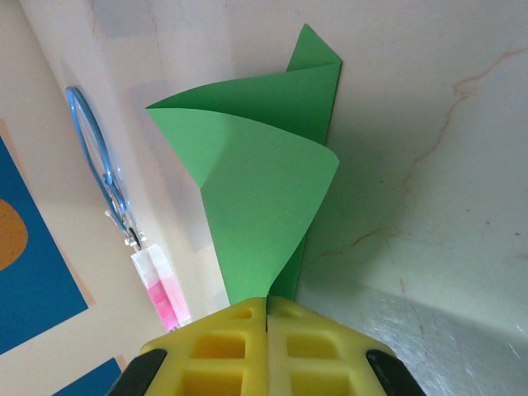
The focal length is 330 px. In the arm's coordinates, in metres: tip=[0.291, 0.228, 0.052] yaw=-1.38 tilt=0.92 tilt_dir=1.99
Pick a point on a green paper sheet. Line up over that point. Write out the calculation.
Green paper sheet: pixel (264, 190)
Spot straight below the gripper: (358, 251)
Gap right in the image ≈ -0.027 m
Gap up in the image ≈ 0.020 m
Image right, in the arm's axes = (cos(yaw), sin(yaw)) = (cos(-1.38), sin(-1.38)) = (0.190, -0.982)
Image up, in the arm's axes = (-sin(yaw), cos(yaw)) = (0.982, 0.190)
Move = gap right × image right + gap up × image up = -0.027 × (0.190, -0.982) + 0.020 × (0.982, 0.190) = (0.015, 0.030) m
New position = tip + move = (0.291, 0.228) + (0.015, 0.030) = (0.306, 0.258) m
Length of the move = √(0.015² + 0.030²) = 0.034 m
Lined up to begin with (within 0.02 m)? 0.034 ≥ 0.02, so no
